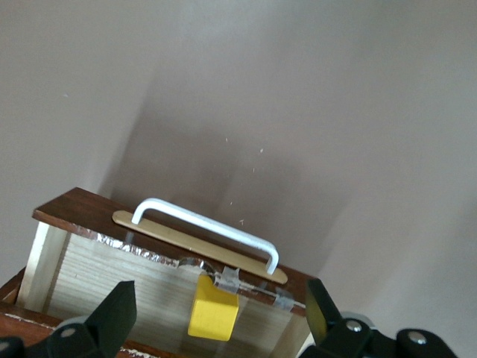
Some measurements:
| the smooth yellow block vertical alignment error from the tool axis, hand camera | 0.094 metres down |
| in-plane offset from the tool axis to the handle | 0.044 metres left / 0.006 metres up |
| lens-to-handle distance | 0.305 metres |
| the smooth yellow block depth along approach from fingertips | 0.139 metres |
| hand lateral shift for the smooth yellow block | 0.014 metres left |
